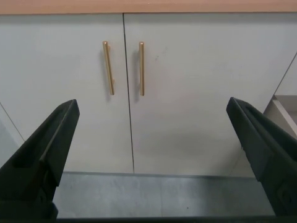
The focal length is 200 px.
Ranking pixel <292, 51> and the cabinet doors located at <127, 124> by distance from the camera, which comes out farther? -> The cabinet doors located at <127, 124>.
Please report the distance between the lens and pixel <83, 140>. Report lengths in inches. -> 27.2 in.
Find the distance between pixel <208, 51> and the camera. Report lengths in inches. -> 18.7 in.
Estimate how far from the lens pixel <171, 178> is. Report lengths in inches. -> 37.0 in.
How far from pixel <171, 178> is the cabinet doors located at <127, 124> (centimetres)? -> 44.0 cm.
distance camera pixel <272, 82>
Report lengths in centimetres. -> 54.2 cm.
